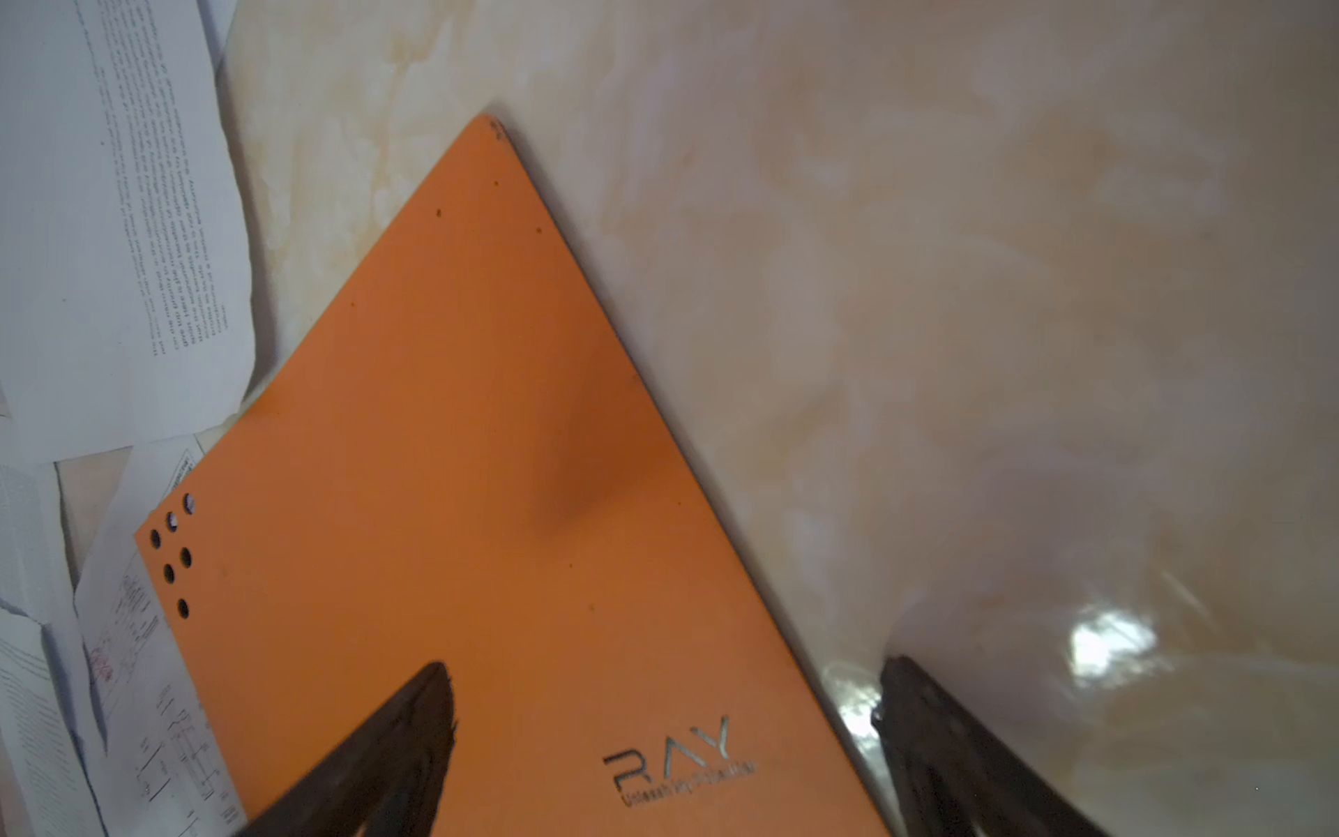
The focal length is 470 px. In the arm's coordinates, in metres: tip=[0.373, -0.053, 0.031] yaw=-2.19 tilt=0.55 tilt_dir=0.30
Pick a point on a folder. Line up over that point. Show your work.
Folder: at (448, 501)
Going straight down, the gripper lands at: (691, 641)
Error right in the image ≈ -0.075 m
Error up in the image ≈ 0.023 m
Image right, in the arm's axes = (cos(yaw), sin(yaw)) = (cos(-2.19), sin(-2.19)) = (-0.580, -0.814)
Image up, in the arm's axes = (-sin(yaw), cos(yaw)) = (0.814, -0.580)
Move = error right · image right + error up · image up = -0.075 · (-0.580, -0.814) + 0.023 · (0.814, -0.580) = (0.062, 0.048) m
Goal = tip + move = (0.373, -0.053) + (0.062, 0.048) = (0.435, -0.005) m
Length of the move = √(0.062² + 0.048²) = 0.078 m
Lined up before moving (within 0.02 m)? 0.078 ≥ 0.02, so no
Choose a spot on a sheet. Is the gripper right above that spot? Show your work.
Sheet: at (127, 341)
Going straight down, the gripper lands at: (691, 641)
Error right in the image ≈ -0.286 m
Error up in the image ≈ 0.067 m
Image right, in the arm's axes = (cos(yaw), sin(yaw)) = (cos(-2.19), sin(-2.19)) = (-0.580, -0.814)
Image up, in the arm's axes = (-sin(yaw), cos(yaw)) = (0.814, -0.580)
Move = error right · image right + error up · image up = -0.286 · (-0.580, -0.814) + 0.067 · (0.814, -0.580) = (0.220, 0.194) m
Goal = tip + move = (0.373, -0.053) + (0.220, 0.194) = (0.593, 0.141) m
Length of the move = √(0.220² + 0.194²) = 0.293 m
Lined up (within 0.02 m)? 0.293 ≥ 0.02, so no
